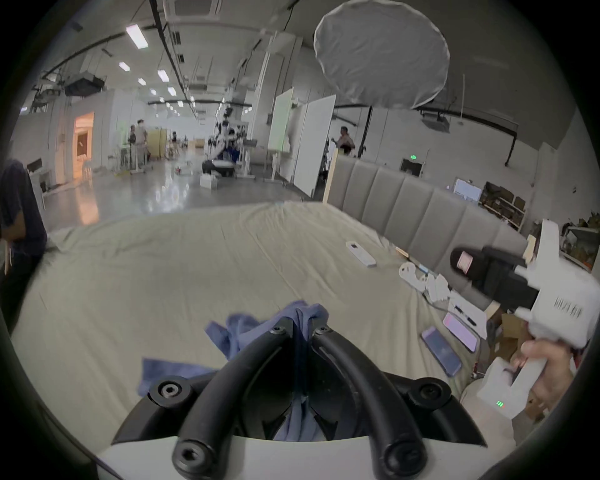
What's the depth to the spot at [176, 195]?
A) 2241 millimeters B) 3365 millimeters

A)

please estimate depth for the spot at [349, 166]
A) 2011 millimeters B) 964 millimeters

B)

Out of the spot at [341, 226] and the spot at [308, 297], which is closer in?
A) the spot at [341, 226] B) the spot at [308, 297]

B)

Let me know the depth of the spot at [301, 284].
A) 471 millimeters B) 227 millimeters C) 2022 millimeters D) 976 millimeters

A)

The spot at [270, 88] closer than 2100 millimeters to the lens?
A) No B) Yes

A)

What's the range from the camera to the spot at [378, 179]?
A) 2384 millimeters B) 1169 millimeters C) 818 millimeters D) 1669 millimeters

C)

